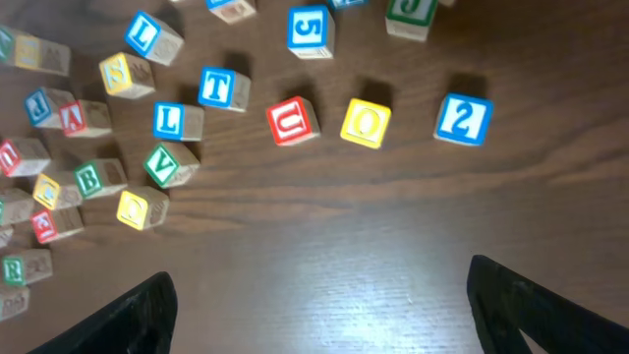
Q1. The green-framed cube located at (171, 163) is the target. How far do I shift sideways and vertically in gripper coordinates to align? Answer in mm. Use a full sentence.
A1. Aligning the claw with the green-framed cube located at (171, 163) in gripper coordinates takes 122mm left and 34mm down.

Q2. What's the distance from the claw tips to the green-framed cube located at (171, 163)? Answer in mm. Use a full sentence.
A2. The distance from the fingertips to the green-framed cube located at (171, 163) is 222mm.

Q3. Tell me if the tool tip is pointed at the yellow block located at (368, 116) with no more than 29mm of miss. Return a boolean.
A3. false

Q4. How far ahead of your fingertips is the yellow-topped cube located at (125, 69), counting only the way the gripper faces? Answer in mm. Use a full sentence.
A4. For the fingertips to be even with the yellow-topped cube located at (125, 69), the arm must advance 222mm.

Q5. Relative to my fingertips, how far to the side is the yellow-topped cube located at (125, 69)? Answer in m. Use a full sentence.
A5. Taken left-right from the claw, the yellow-topped cube located at (125, 69) is located 0.167m left.

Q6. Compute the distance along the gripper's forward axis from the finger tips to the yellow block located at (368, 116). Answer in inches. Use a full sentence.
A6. In the pointing direction, the distance still to close between the jaws and the yellow block located at (368, 116) is 6.1in.

